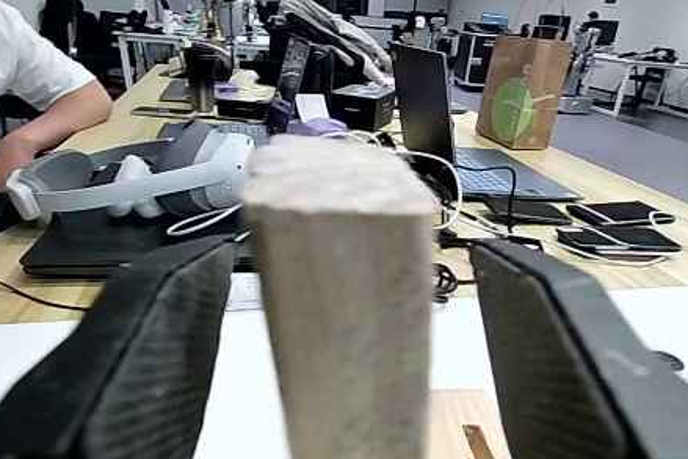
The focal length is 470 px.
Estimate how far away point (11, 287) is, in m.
0.51
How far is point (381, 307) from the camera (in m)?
0.09
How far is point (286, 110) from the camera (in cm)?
104.9
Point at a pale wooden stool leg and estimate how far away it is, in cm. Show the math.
Location: (337, 397)
Endpoints: (275, 367), (430, 367)
Apparent size = 430 − 275 = 155 px
True size ≈ 3.1 cm
Depth = focal length × true size ÷ apparent size = 470 × 3.1 ÷ 155 = 9.4 cm
